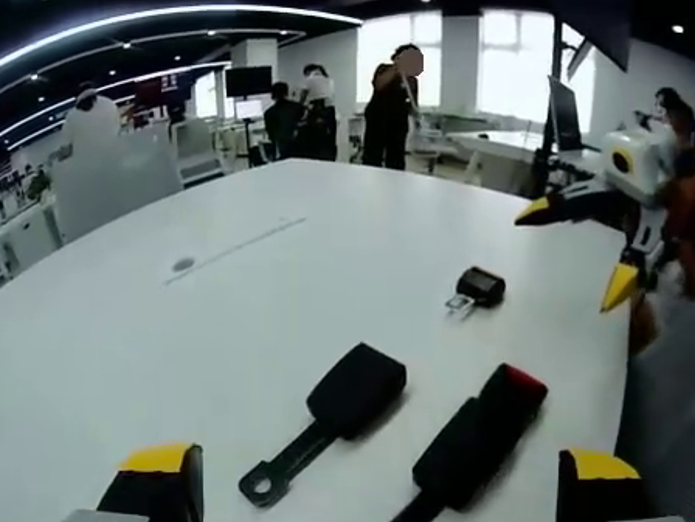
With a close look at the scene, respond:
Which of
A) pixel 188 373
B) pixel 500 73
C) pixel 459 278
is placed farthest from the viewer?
pixel 500 73

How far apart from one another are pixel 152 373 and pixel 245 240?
31.3cm

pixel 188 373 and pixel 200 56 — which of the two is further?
pixel 200 56

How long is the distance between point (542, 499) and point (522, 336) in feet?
0.61

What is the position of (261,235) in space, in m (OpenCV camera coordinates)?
(-0.154, -0.047, 0.573)

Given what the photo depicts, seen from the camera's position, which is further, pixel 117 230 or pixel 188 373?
pixel 117 230

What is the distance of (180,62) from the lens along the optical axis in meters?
5.54

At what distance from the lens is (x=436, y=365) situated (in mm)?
289

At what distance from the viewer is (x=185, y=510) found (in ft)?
0.19

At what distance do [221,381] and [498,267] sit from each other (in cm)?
39.0

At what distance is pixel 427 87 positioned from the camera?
14.412 ft

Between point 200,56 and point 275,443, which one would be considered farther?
point 200,56

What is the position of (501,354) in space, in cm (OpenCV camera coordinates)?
(15.4, 9.2, 29.2)

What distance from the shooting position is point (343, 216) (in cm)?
63.0

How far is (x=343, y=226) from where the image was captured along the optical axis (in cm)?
58.9

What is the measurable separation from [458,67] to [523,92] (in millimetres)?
1016

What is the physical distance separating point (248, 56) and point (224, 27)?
833 millimetres

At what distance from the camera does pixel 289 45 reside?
5.72m

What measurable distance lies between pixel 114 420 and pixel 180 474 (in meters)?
0.26

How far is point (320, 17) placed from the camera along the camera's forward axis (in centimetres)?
470.4

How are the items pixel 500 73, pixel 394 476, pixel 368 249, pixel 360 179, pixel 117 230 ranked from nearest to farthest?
pixel 394 476 < pixel 368 249 < pixel 117 230 < pixel 360 179 < pixel 500 73

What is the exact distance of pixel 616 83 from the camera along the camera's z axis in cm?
264.6

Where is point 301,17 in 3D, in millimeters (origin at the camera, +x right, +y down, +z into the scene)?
(-904, -4382, 4680)
